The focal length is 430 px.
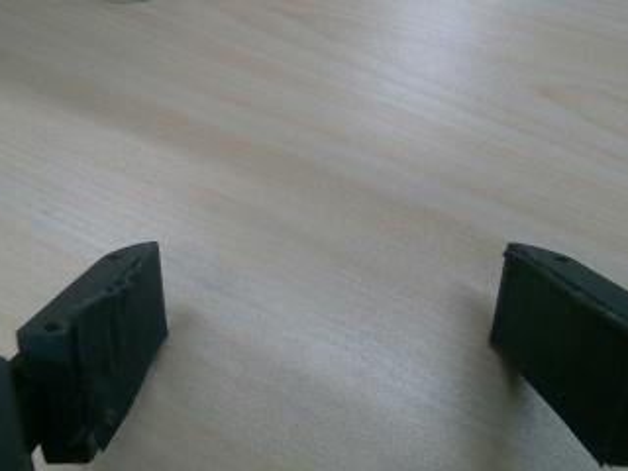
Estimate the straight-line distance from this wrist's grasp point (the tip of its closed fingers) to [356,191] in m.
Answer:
0.026

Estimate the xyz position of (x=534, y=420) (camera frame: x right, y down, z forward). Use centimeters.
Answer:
(4.9, 4.1, 9.7)

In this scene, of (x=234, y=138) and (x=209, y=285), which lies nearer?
(x=209, y=285)

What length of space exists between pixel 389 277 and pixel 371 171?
3.4 centimetres

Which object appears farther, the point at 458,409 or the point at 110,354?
the point at 458,409

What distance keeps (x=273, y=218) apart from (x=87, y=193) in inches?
2.14

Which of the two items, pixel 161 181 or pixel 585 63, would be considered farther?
pixel 585 63

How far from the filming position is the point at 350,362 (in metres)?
0.100

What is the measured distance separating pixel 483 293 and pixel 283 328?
0.169 feet

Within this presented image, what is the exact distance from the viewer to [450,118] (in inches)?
5.46

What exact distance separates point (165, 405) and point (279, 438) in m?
0.026

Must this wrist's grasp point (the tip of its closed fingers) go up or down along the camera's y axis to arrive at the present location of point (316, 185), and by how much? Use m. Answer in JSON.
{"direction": "up", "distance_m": 0.023}

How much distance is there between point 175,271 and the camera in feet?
0.355

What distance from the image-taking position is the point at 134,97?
5.38 inches

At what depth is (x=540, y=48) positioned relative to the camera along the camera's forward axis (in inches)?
6.21

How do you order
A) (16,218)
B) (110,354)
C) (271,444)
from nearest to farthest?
(110,354) → (271,444) → (16,218)

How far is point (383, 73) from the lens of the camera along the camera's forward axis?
14.7 centimetres

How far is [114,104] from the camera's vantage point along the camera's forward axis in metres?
0.135

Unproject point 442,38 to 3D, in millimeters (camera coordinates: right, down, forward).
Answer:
(46, -72, 158)

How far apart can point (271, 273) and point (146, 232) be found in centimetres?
3.6

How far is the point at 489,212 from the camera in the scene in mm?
122

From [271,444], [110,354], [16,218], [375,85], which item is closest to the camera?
[110,354]

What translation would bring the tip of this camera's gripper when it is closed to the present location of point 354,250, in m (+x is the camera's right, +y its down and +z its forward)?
(0.008, -0.005, 0.002)

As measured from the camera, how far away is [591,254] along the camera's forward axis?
0.387ft

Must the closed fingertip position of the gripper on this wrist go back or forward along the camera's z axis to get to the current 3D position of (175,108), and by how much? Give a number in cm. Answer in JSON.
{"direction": "forward", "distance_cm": 2.2}

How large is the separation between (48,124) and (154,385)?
9.1 centimetres

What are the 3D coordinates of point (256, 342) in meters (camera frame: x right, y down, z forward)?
(-0.014, 0.026, 0.101)
